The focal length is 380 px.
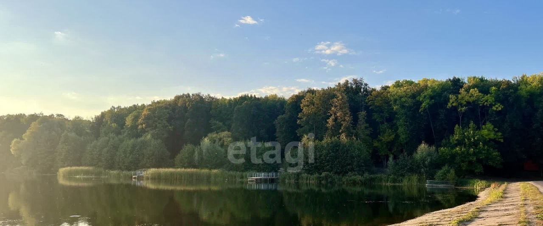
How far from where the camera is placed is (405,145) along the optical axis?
5138 centimetres

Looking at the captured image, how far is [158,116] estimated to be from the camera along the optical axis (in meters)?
71.1

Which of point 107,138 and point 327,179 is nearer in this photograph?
point 327,179

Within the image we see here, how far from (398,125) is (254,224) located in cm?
3742

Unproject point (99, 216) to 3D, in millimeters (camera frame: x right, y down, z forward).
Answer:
(-9291, 5581, 20812)

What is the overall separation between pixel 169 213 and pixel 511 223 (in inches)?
653

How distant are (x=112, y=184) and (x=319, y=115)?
2911cm

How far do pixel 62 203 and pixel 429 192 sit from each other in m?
28.7

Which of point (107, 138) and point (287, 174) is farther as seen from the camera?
point (107, 138)

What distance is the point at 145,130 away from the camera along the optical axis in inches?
2776

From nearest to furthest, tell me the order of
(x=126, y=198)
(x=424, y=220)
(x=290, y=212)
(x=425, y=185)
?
(x=424, y=220), (x=290, y=212), (x=126, y=198), (x=425, y=185)

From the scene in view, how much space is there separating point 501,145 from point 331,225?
1451 inches

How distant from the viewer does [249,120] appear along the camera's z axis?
6619cm

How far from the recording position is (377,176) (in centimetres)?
4444

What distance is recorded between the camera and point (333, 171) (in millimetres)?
46469

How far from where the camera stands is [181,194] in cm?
3195

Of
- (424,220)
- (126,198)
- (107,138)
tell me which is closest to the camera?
(424,220)

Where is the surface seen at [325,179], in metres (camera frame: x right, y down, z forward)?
(6.49, 8.05, 46.16)

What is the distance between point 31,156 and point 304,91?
5022 cm

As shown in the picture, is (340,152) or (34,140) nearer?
(340,152)

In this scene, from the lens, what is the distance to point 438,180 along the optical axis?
4041 centimetres

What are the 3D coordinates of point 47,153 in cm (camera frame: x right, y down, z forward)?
(-4086, 736, 7019)

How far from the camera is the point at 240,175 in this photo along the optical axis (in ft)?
162
